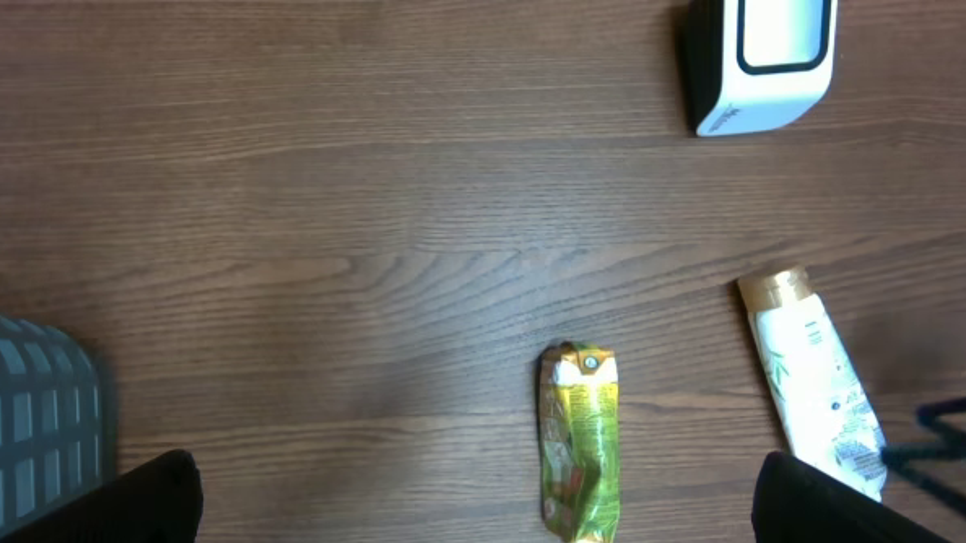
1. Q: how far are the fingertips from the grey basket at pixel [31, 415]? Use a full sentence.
The distance from the fingertips to the grey basket is 0.301 metres.
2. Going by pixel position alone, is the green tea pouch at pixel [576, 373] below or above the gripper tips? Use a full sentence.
The green tea pouch at pixel [576, 373] appears above the gripper tips in the photo.
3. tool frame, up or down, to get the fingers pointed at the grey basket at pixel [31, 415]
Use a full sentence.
To aim directly at the grey basket at pixel [31, 415], the end effector must shift, in its own frame, down.
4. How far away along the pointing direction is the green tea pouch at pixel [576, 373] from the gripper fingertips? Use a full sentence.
Counting only the direction the gripper points, the green tea pouch is ahead of the jaw tips by 0.233 metres.
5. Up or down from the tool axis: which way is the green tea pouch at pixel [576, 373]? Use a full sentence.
To aim directly at the green tea pouch at pixel [576, 373], the end effector must shift, in its own frame, down.
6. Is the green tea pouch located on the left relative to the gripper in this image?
no
